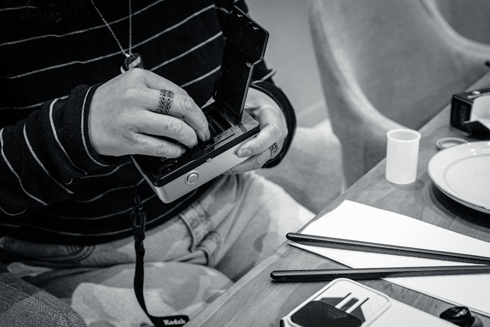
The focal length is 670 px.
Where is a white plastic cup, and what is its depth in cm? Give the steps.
Location: (402, 155)
Opposite edges: (400, 183), (404, 128)
Apparent span = √((404 − 400)² + (183 − 128)²) = 55 px
Physical span ≈ 5.0 cm
Depth = focal length × physical span / apparent span = 670 × 5.0 / 55 = 60.9 cm
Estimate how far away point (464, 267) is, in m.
0.50
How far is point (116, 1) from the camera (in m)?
0.64
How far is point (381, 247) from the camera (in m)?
0.53
